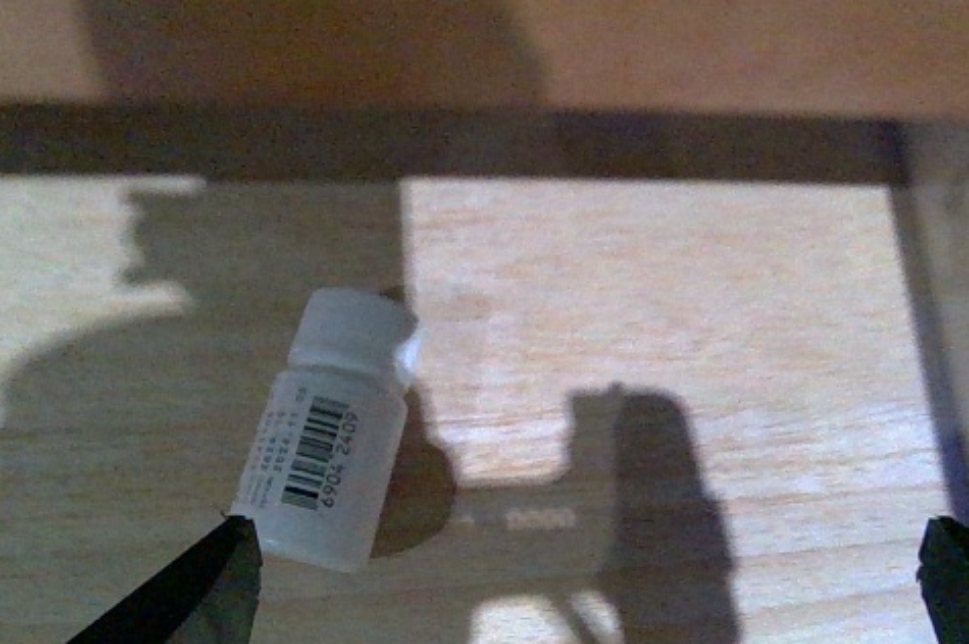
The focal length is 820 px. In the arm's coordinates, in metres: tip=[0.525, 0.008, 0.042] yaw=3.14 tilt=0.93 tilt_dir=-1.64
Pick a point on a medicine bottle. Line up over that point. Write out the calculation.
Medicine bottle: pixel (331, 449)
Spot straight below the gripper: (513, 621)
Offset right in the image ≈ -0.040 m
Offset up in the image ≈ 0.028 m
Image right, in the arm's axes = (cos(yaw), sin(yaw)) = (cos(3.14), sin(3.14)) = (-1.000, 0.002)
Image up, in the arm's axes = (-sin(yaw), cos(yaw)) = (-0.002, -1.000)
Move = offset right * image right + offset up * image up = -0.040 * (-1.000, 0.002) + 0.028 * (-0.002, -1.000) = (0.040, -0.028) m
Goal = tip + move = (0.525, 0.008) + (0.040, -0.028) = (0.565, -0.020) m
Length of the move = sqrt(0.040^2 + (-0.028)^2) = 0.049 m
Already lined up (within 0.02 m)? 0.049 >= 0.02, so no
